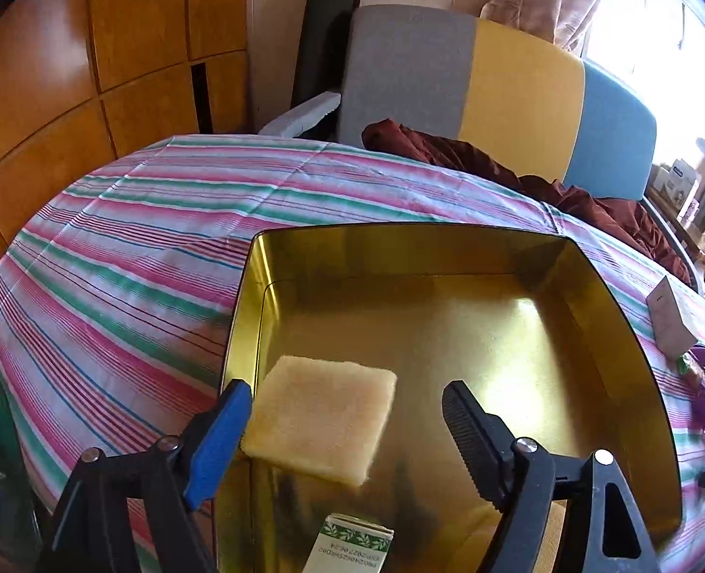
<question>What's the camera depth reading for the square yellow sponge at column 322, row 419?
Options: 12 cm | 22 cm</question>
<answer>12 cm</answer>
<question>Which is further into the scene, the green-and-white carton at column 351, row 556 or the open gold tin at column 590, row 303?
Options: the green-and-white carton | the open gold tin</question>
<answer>the open gold tin</answer>
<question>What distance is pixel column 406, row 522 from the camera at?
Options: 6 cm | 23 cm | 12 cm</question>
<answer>12 cm</answer>
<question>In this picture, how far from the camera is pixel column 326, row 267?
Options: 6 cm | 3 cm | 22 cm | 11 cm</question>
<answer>22 cm</answer>
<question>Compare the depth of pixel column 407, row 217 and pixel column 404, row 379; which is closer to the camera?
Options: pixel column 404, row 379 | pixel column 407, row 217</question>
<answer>pixel column 404, row 379</answer>
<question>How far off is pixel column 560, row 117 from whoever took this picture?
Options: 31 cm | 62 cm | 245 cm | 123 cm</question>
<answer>62 cm</answer>
